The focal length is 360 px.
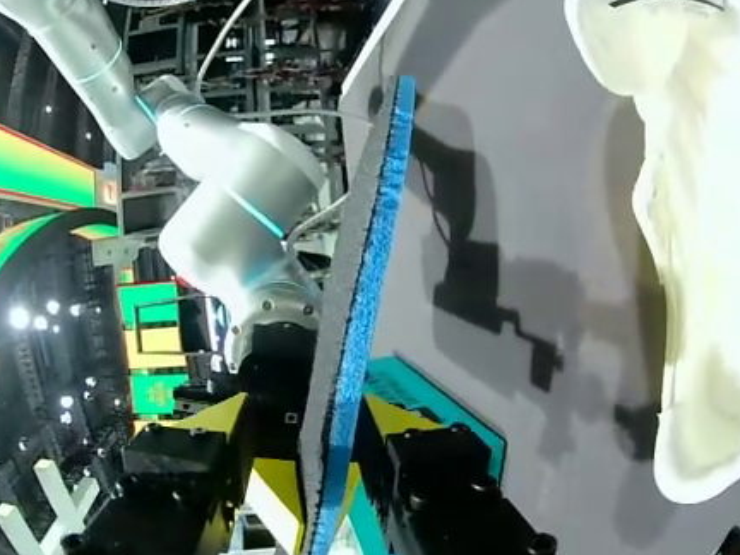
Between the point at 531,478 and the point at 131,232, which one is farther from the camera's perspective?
the point at 131,232

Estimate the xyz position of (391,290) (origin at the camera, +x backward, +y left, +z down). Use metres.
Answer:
(-0.697, -0.041, 0.025)

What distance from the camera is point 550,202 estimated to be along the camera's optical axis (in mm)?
286

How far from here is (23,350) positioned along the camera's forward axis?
329.7 cm

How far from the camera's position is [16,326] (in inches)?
125.79

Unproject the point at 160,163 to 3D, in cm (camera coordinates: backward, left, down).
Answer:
(-189.0, 127.9, -70.7)

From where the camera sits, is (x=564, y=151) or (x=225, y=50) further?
(x=225, y=50)

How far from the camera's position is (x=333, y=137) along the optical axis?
8.514ft

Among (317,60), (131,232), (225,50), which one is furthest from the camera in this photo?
(317,60)

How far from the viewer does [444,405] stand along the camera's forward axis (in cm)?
47.7

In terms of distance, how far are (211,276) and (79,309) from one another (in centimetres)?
656.0

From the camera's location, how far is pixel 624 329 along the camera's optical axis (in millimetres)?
220

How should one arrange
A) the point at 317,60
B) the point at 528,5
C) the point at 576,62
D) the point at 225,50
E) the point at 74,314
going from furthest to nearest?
the point at 74,314 → the point at 317,60 → the point at 225,50 → the point at 528,5 → the point at 576,62

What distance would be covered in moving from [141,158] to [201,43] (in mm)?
986

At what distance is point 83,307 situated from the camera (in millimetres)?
4854

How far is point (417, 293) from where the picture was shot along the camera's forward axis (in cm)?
58.8

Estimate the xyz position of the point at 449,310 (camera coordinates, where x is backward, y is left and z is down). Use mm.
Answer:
(-487, -109, 46)

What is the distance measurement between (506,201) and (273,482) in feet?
1.07

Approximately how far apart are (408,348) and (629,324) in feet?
1.49

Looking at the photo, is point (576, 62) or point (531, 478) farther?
point (531, 478)

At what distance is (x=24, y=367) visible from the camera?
328.7 cm

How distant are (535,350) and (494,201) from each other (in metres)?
0.16

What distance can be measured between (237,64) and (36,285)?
15.038ft
